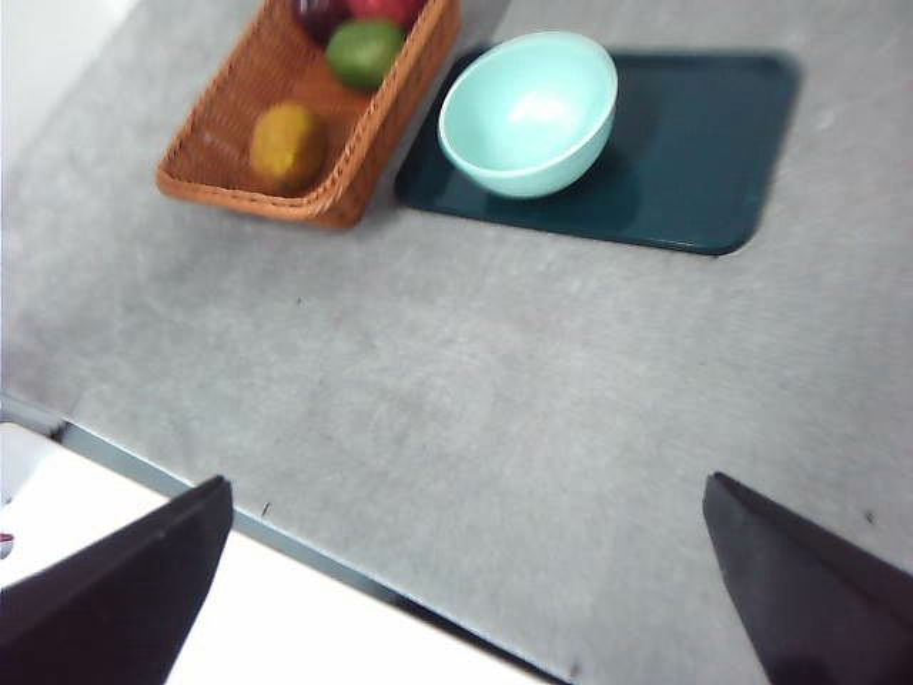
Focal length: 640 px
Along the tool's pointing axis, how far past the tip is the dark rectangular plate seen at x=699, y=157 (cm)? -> 33.5
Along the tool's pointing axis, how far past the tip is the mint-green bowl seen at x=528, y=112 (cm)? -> 40.4
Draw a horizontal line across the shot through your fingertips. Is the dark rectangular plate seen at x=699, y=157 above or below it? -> above
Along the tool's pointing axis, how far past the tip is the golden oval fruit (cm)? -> 41.9
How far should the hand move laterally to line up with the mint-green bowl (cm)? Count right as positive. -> 4.5
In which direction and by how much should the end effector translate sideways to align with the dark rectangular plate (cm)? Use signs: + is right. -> 15.2
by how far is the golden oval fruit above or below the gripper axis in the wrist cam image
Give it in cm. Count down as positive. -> -3.4
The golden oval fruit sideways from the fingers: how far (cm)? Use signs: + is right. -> -14.1
